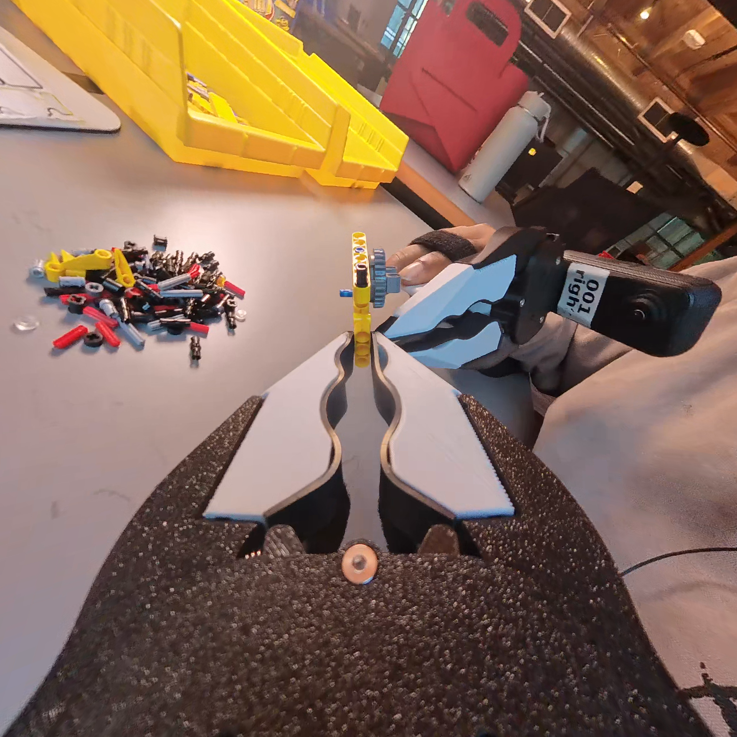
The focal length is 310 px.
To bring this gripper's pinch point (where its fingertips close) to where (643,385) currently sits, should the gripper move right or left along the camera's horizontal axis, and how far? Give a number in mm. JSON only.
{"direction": "right", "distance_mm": 216}

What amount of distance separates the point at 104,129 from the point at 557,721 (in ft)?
1.394

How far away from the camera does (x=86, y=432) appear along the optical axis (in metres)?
0.137

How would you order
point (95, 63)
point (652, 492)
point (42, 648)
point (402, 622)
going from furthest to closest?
1. point (95, 63)
2. point (652, 492)
3. point (42, 648)
4. point (402, 622)

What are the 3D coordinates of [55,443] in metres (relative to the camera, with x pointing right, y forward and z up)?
(-0.131, 0.129, -0.032)

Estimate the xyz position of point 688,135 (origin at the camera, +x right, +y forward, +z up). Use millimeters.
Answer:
(3026, 2921, 2203)

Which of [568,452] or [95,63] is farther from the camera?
[95,63]

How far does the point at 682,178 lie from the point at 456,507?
7.133 m

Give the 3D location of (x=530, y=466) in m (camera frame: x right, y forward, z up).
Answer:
(0.039, 0.074, -0.024)

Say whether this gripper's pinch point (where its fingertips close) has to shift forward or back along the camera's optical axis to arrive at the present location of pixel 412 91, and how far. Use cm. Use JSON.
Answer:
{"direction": "forward", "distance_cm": 69.9}

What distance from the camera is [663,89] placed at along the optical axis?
14.630 ft

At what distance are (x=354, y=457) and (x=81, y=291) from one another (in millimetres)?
185

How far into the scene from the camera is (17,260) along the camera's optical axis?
16.7cm

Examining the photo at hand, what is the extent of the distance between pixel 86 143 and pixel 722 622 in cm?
51.2

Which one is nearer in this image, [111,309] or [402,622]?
[402,622]

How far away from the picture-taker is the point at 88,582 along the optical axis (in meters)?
0.111

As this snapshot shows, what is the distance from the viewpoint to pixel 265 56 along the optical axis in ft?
1.337

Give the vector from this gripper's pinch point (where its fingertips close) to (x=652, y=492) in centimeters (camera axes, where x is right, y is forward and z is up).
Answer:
(18.0, 4.3, -9.3)

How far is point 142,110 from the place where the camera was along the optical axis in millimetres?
290

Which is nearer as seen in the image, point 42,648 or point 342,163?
point 42,648

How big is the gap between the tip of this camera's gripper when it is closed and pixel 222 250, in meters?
0.186

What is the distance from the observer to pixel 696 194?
464.2cm

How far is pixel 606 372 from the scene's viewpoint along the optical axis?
278 mm

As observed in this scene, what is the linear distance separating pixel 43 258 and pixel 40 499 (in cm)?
13.9

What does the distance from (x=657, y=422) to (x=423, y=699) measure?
26.8cm

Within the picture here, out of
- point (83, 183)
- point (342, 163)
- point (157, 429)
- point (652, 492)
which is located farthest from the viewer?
point (342, 163)

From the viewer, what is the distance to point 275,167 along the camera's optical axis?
1.287ft
